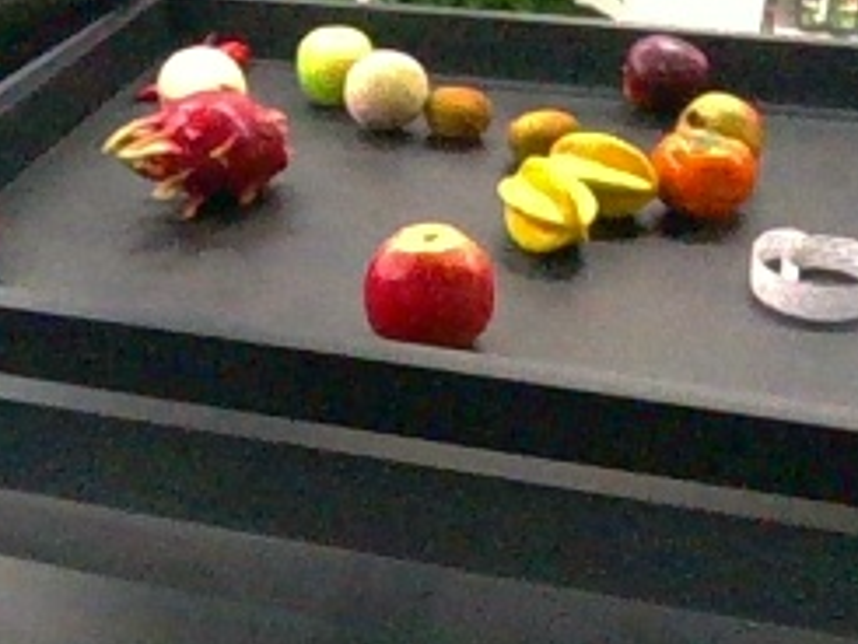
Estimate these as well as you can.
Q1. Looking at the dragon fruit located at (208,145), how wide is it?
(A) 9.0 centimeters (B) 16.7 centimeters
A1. A

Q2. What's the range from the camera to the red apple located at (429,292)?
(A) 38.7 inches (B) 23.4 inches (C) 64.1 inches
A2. A

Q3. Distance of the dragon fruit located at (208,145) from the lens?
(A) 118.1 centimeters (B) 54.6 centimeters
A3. A

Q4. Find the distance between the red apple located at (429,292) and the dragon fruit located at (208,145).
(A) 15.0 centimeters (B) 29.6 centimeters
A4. B

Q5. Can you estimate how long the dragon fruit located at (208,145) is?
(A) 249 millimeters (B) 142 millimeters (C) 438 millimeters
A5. B

